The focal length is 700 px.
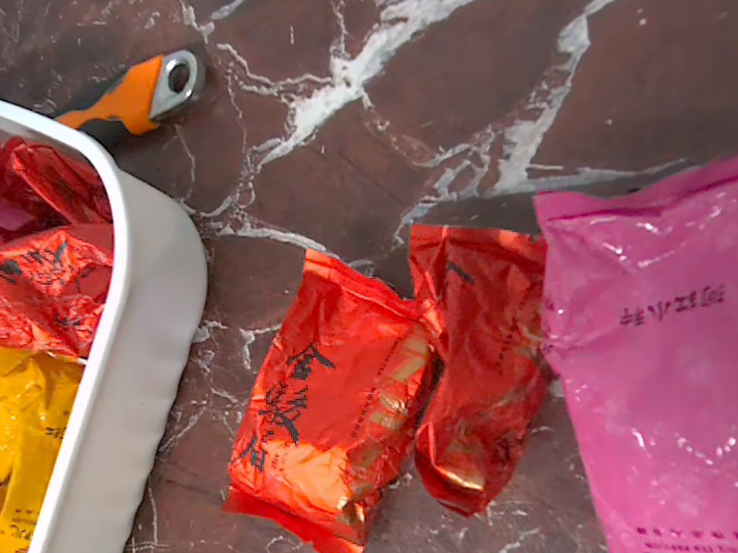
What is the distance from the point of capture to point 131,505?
0.282 meters

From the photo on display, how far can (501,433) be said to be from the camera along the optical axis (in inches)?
8.38

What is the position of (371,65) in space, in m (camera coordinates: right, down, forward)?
(-0.002, -0.074, 0.279)

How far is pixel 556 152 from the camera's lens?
243 mm

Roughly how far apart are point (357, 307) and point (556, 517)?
0.297 ft

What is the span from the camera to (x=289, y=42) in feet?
0.976

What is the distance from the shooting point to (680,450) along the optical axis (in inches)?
6.91

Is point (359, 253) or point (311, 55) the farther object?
point (311, 55)

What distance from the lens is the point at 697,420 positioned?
0.173 meters

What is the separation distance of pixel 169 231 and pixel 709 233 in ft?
0.588

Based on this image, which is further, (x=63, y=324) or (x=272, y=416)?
(x=63, y=324)

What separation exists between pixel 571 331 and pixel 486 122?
3.37 inches

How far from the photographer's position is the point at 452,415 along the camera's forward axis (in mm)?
197

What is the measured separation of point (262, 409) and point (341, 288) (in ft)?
0.160

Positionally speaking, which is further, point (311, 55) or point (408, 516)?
point (311, 55)

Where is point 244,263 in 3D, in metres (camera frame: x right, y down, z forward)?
(-0.054, -0.005, 0.291)

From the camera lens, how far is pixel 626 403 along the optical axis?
18.6 centimetres

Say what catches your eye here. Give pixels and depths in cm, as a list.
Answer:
- box (64, 522): 24.2 cm
